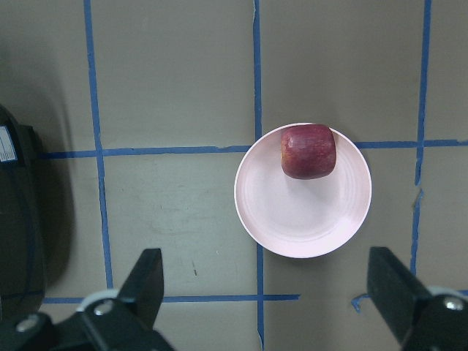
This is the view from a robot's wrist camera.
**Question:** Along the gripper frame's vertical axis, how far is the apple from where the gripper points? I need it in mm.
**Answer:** 18 mm up.

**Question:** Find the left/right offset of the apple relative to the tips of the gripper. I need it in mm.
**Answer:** 69 mm to the right.

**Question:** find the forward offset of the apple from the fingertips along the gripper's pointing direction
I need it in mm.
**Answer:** 286 mm.

